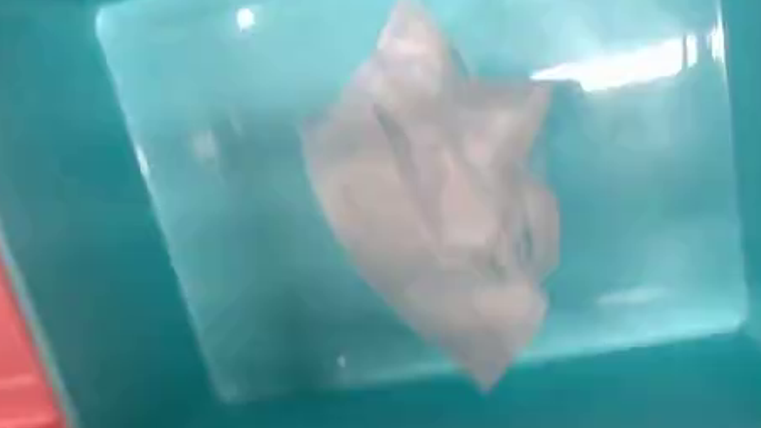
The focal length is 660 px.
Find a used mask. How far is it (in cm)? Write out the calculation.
Location: (435, 217)
Opposite edges: (336, 104), (555, 265)
Size in pixels = √((555 − 336)² + (265 − 104)²) = 272 px
True size ≈ 13.3 cm
Depth = focal length × true size / size in pixels = 660 × 13.3 / 272 = 32.3 cm
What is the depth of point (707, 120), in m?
0.307
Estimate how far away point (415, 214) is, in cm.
32.3
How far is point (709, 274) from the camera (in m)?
0.327
